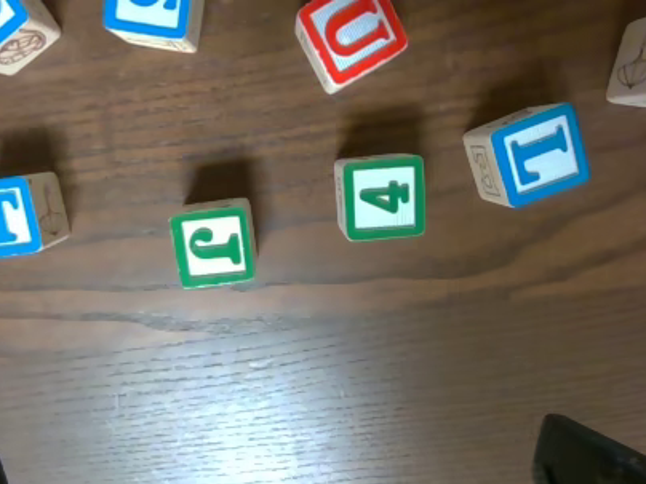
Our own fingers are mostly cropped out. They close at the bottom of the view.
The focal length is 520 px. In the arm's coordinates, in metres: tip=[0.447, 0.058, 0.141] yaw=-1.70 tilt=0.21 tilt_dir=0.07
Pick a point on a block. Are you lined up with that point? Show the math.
Block: pixel (11, 206)
Where the gripper would land: (269, 292)
Error right in the picture ≈ -0.101 m
Error up in the picture ≈ 0.040 m
Picture right, in the arm's axes = (cos(yaw), sin(yaw)) = (cos(-1.70), sin(-1.70)) = (-0.129, -0.992)
Picture up, in the arm's axes = (-sin(yaw), cos(yaw)) = (0.992, -0.129)
Move = error right * picture right + error up * picture up = -0.101 * (-0.129, -0.992) + 0.040 * (0.992, -0.129) = (0.053, 0.095) m
Target = tip + move = (0.447, 0.058) + (0.053, 0.095) = (0.500, 0.153) m
Length of the move = sqrt(0.053^2 + 0.095^2) = 0.109 m
Lined up (within 0.02 m)? 0.109 >= 0.02, so no
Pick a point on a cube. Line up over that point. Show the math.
Cube: pixel (526, 150)
Where the gripper would land: (269, 292)
Error right in the picture ≈ 0.093 m
Error up in the picture ≈ 0.062 m
Picture right, in the arm's axes = (cos(yaw), sin(yaw)) = (cos(-1.70), sin(-1.70)) = (-0.129, -0.992)
Picture up, in the arm's axes = (-sin(yaw), cos(yaw)) = (0.992, -0.129)
Move = error right * picture right + error up * picture up = 0.093 * (-0.129, -0.992) + 0.062 * (0.992, -0.129) = (0.050, -0.100) m
Target = tip + move = (0.447, 0.058) + (0.050, -0.100) = (0.497, -0.042) m
Length of the move = sqrt(0.050^2 + (-0.100)^2) = 0.112 m
Lined up already (within 0.02 m)? 0.112 >= 0.02, so no
